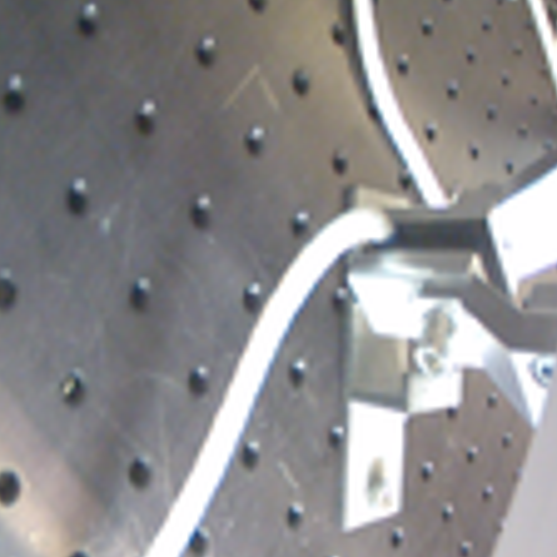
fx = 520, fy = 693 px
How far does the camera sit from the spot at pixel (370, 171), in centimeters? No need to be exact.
Estimated at 18 centimeters.

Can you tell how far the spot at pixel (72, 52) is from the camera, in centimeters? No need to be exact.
It's roughly 12 centimeters from the lens.

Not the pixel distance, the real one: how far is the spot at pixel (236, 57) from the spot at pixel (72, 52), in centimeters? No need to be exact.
Roughly 5 centimeters.

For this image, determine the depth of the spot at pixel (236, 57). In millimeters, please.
Approximately 149 millimeters.

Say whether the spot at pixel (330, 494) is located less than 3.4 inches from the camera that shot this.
No

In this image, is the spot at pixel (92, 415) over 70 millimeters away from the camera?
Yes

